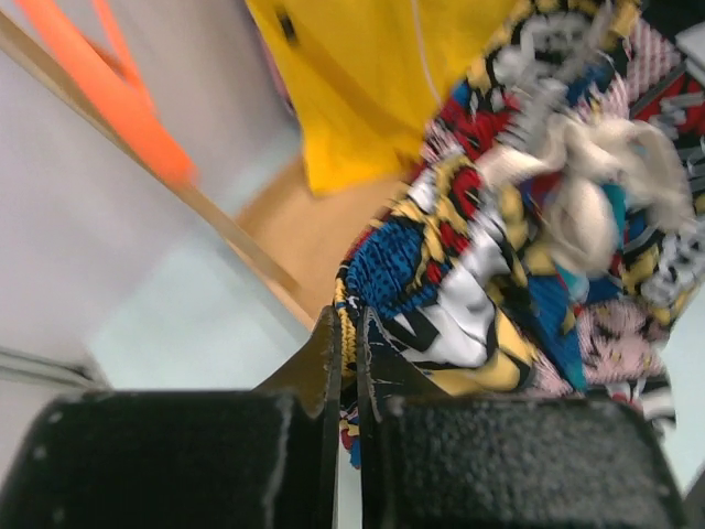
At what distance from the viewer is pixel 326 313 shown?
0.445ft

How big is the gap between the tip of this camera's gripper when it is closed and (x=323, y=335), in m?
0.037

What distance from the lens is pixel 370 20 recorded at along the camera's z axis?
0.437m

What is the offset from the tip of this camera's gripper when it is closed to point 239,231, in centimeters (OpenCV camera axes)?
(-12.2, -5.3, 31.2)

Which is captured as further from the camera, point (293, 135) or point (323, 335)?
point (293, 135)

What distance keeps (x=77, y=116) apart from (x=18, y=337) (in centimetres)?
33.3

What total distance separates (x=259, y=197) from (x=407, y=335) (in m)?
0.524

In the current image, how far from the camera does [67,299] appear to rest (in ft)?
2.047

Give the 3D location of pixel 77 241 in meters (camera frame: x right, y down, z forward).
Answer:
(-0.385, -0.031, 0.589)

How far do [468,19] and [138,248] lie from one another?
0.558m

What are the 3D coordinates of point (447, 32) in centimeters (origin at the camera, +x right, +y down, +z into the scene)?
(9.5, -23.5, 43.0)

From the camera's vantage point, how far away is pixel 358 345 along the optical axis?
106mm

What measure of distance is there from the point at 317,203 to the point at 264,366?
9.89 inches

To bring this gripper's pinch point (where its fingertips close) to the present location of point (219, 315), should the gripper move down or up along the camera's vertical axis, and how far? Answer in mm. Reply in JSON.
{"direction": "down", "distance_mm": 58}

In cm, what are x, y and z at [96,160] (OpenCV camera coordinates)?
(-33.4, -13.4, 54.9)

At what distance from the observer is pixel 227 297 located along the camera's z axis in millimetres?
638

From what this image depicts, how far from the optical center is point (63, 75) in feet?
0.886

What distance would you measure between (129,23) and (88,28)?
0.150ft

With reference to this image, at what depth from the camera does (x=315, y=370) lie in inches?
3.50

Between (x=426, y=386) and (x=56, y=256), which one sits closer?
(x=426, y=386)

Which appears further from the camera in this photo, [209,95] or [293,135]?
[293,135]

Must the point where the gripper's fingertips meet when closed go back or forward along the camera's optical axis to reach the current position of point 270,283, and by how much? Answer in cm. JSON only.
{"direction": "forward", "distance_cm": 40.2}

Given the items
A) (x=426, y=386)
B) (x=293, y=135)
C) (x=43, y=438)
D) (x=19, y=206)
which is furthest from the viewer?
(x=293, y=135)

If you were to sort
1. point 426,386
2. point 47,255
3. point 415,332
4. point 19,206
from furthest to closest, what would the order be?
point 47,255, point 19,206, point 415,332, point 426,386

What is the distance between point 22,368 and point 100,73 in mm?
610

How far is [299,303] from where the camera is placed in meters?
0.571

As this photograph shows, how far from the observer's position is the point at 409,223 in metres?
0.164
